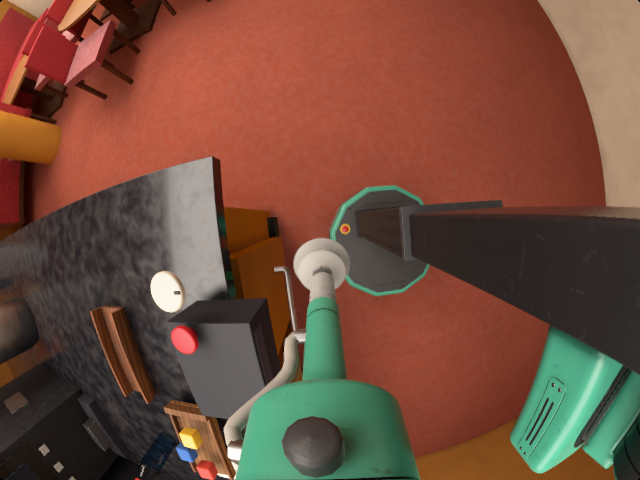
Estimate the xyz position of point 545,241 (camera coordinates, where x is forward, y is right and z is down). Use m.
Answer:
(0.130, 0.177, 0.001)

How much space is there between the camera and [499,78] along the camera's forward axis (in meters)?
1.235

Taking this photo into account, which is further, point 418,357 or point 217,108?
point 418,357

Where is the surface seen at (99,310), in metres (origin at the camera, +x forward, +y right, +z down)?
(0.439, -0.602, 0.193)

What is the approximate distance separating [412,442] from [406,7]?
3.772 m

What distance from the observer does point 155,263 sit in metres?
0.448

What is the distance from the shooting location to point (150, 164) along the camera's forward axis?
1.347m

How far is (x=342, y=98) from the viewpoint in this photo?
1.295 m

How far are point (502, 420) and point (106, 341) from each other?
3.298 m

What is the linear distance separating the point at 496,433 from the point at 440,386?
136.3 centimetres

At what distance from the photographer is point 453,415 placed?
4.991 ft

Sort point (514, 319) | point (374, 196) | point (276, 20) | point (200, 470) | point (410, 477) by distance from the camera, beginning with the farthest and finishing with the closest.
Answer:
1. point (514, 319)
2. point (276, 20)
3. point (374, 196)
4. point (200, 470)
5. point (410, 477)

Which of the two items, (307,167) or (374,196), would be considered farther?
(307,167)

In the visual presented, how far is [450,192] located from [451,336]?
99.6cm

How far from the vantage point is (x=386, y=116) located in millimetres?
1302

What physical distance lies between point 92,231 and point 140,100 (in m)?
1.589

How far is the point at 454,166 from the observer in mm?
1324

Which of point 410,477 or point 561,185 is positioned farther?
point 561,185

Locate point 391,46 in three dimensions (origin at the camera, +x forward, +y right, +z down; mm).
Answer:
(1243, 499, -1350)

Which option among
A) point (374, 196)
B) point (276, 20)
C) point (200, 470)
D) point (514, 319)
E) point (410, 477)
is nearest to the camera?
point (410, 477)

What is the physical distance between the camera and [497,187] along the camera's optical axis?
1329 mm

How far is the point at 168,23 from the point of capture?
1210 millimetres

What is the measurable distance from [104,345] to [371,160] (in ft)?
4.859
